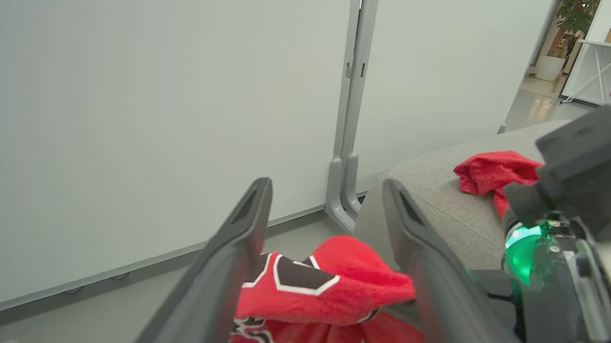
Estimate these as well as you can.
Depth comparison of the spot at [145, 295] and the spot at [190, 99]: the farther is the spot at [145, 295].
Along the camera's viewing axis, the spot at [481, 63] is 96.5 cm out.
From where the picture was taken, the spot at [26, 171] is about 45.2 cm away.
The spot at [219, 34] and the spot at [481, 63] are 91.6 cm apart.
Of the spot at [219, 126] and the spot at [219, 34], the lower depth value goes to the spot at [219, 34].
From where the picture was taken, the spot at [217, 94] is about 55.7 cm away.
